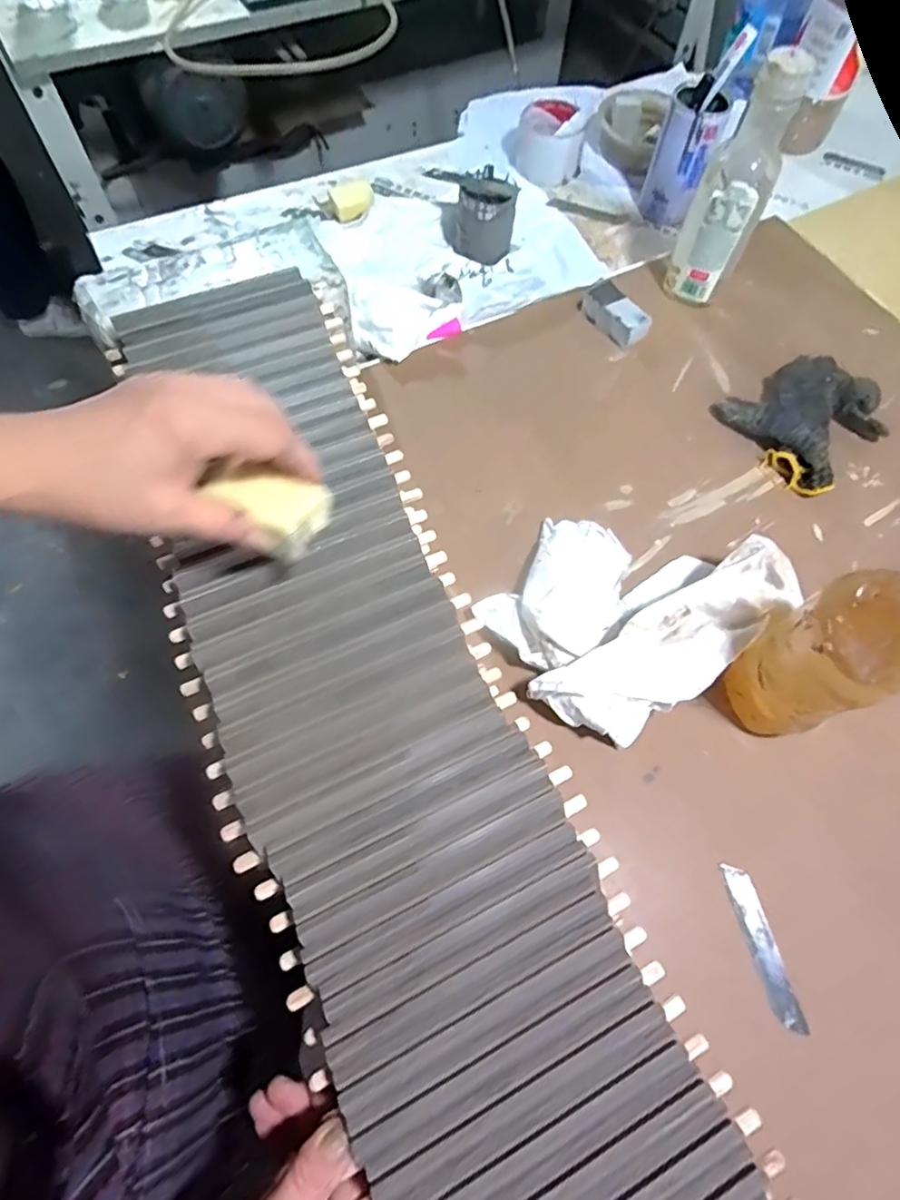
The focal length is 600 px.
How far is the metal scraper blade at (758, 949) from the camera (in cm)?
39.6
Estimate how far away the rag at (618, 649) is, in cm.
46.1
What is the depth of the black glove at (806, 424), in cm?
56.6
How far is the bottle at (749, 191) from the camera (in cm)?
56.0
